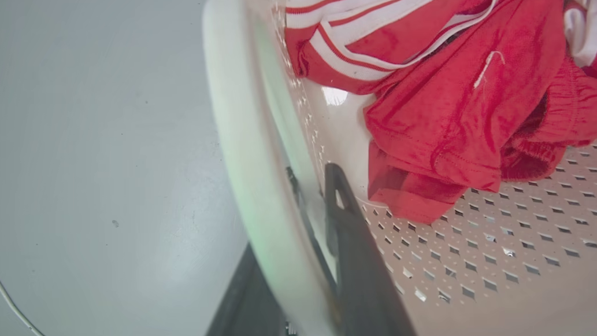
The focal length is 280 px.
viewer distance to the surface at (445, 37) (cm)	22.5
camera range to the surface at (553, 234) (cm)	21.1
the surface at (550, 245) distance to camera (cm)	20.6
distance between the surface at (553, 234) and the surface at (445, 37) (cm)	18.5
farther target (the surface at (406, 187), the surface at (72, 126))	surface at (72, 126)
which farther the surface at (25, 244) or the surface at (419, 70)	surface at (25, 244)
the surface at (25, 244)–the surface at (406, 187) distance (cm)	62.2
